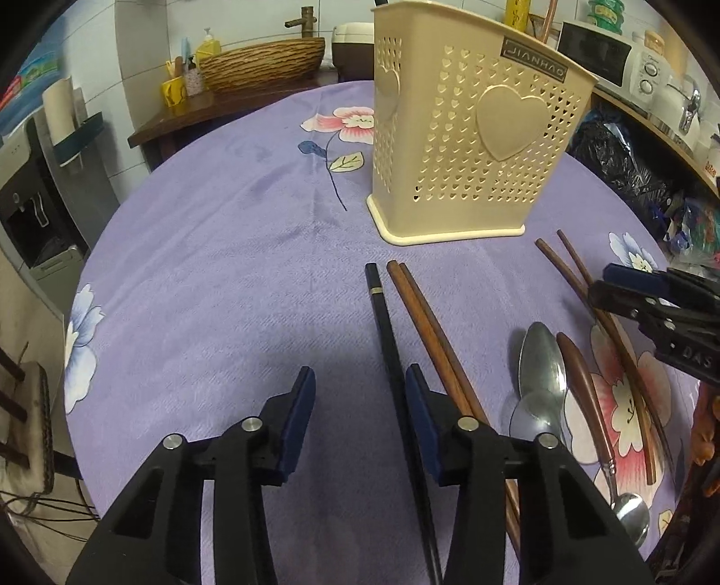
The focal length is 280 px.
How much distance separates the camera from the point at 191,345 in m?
0.135

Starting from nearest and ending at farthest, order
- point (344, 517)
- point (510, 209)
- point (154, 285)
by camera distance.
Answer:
1. point (344, 517)
2. point (154, 285)
3. point (510, 209)

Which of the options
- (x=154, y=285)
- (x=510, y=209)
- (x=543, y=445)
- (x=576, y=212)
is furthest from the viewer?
(x=576, y=212)

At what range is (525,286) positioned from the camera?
0.569 ft

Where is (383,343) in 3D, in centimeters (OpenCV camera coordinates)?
(1.2, 2.1, 14.3)

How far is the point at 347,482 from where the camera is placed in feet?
0.342

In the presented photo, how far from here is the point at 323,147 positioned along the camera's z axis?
0.889 feet

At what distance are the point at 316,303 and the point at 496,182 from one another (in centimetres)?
14.2

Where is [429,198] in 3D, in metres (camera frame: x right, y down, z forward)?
(0.043, -0.065, 0.162)

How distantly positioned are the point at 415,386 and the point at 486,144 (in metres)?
0.136

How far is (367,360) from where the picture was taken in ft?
0.455

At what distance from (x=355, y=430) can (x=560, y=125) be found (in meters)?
0.219

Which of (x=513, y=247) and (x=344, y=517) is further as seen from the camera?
(x=513, y=247)

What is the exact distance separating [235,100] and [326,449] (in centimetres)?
75.2

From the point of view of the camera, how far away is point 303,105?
363 mm

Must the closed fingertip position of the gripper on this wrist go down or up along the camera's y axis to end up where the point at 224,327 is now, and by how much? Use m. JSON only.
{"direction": "up", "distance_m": 0.020}

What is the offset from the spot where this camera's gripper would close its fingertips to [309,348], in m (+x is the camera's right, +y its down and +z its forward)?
(-0.026, -0.011, 0.010)

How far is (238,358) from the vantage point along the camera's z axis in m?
0.134

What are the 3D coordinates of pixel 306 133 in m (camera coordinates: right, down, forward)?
(-0.068, -0.211, 0.296)

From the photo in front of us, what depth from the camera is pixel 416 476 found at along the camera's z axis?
10.6 cm

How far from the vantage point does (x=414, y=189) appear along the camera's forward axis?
15.2 cm

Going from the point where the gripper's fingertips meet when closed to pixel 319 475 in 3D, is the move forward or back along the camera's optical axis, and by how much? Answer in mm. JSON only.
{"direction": "back", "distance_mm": 25}

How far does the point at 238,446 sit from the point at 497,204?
0.676 feet

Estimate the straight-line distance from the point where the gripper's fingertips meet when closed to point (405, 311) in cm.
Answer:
4.7

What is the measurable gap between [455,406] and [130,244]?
274 millimetres

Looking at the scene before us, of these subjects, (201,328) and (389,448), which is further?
(201,328)

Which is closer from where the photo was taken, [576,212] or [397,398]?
[397,398]
